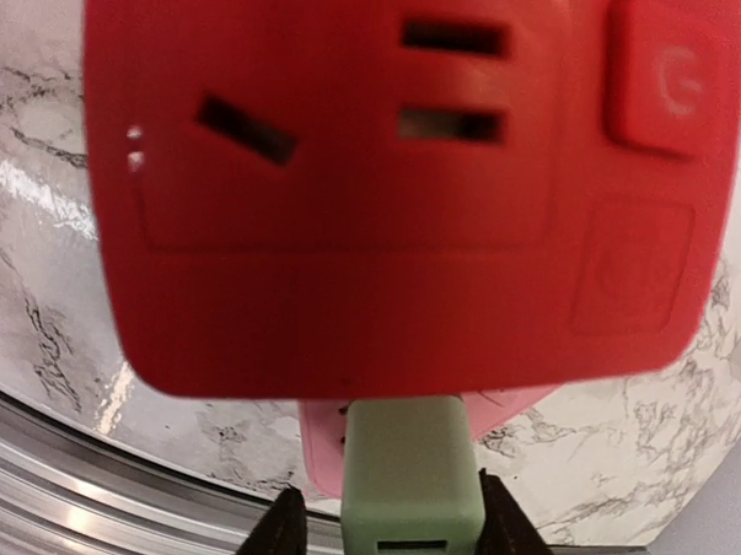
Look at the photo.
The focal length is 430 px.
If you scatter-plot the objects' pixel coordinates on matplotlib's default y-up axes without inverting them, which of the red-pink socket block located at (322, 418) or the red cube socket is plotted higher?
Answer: the red-pink socket block
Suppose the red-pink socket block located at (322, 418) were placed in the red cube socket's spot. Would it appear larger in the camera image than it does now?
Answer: yes
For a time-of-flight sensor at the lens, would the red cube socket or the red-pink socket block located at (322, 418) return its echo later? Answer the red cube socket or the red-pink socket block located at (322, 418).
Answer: the red-pink socket block
